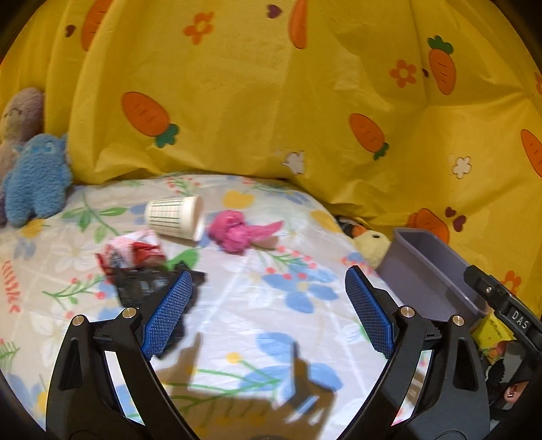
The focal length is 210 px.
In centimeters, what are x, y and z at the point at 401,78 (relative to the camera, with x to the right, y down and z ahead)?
(35.4, -36.7, 36.9)

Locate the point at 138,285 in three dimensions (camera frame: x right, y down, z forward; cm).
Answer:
(-12.1, 6.5, 15.6)

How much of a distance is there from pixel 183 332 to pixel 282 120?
0.368 meters

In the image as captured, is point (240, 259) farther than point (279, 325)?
Yes

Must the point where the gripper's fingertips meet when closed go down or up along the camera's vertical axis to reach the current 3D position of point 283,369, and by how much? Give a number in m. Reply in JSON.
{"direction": "down", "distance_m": 0.116}

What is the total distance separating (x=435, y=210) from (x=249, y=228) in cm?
51.0

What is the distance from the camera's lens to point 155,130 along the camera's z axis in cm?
38.7

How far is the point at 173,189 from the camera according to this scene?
1.258 feet

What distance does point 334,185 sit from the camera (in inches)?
21.53

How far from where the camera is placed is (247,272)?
0.876 ft

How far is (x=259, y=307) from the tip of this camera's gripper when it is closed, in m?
0.118

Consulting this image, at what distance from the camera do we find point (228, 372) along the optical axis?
149mm

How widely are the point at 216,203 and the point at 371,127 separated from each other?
1.471ft

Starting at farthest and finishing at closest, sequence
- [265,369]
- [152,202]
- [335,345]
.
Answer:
1. [152,202]
2. [335,345]
3. [265,369]

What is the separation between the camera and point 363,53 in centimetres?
36.0

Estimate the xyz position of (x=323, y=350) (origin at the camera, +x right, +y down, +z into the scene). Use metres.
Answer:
(0.061, 0.148, 0.185)

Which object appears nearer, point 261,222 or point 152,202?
point 152,202

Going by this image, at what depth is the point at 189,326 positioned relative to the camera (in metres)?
0.181

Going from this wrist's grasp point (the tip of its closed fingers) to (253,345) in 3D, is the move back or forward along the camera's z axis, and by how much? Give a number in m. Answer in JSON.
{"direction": "forward", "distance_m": 0.050}

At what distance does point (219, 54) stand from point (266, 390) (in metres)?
0.496

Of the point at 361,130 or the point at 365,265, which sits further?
the point at 361,130

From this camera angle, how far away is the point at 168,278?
0.169 m

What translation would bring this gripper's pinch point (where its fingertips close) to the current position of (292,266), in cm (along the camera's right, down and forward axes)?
(3.5, 4.0, 16.3)

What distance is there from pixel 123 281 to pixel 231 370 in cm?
13.9

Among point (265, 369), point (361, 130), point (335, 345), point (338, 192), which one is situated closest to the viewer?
point (265, 369)

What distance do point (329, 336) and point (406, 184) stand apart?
544mm

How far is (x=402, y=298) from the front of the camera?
259 millimetres
